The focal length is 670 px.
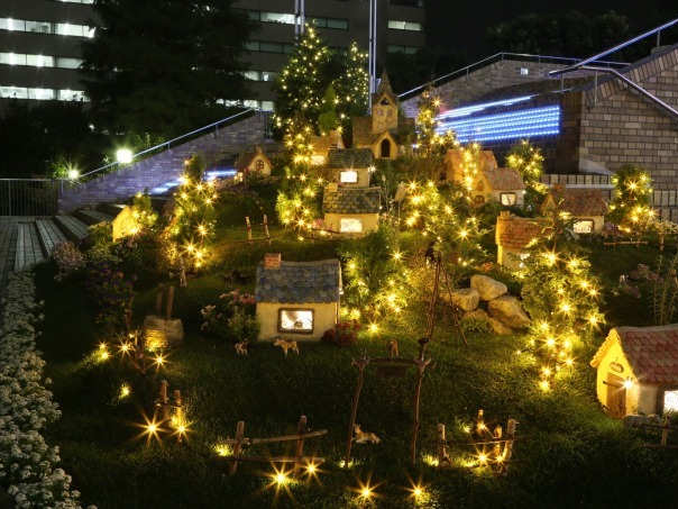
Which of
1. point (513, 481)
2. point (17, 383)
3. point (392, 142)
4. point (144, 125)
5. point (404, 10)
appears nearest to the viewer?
point (513, 481)

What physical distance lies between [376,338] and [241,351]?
1.81 m

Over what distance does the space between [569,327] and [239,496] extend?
14.8 ft

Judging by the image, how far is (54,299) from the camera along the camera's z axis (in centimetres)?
1191

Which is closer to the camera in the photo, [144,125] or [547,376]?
[547,376]

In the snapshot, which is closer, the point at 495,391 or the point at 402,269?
the point at 495,391

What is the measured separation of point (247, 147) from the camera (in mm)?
29049

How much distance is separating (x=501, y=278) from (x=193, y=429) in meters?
6.04

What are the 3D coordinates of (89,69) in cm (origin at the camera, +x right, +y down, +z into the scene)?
(-1151, -853, 3101)

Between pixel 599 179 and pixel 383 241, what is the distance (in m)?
10.8

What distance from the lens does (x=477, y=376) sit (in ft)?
26.1

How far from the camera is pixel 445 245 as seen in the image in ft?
36.1

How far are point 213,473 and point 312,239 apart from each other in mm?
7097

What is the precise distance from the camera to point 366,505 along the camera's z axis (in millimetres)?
5778

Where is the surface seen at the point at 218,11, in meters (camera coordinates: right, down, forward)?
(-5.51, -11.07, 30.75)

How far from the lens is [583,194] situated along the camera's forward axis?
1290 cm

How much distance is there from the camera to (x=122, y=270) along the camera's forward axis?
12299mm

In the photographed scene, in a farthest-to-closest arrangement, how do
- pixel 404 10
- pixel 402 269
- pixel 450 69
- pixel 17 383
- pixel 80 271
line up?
pixel 404 10
pixel 450 69
pixel 80 271
pixel 402 269
pixel 17 383

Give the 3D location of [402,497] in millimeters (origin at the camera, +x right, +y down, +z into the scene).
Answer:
(556, 2125, 5908)

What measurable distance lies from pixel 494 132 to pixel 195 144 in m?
12.3

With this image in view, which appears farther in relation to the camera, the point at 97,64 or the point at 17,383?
the point at 97,64

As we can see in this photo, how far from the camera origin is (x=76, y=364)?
8.66 metres

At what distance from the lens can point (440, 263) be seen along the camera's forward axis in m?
8.93
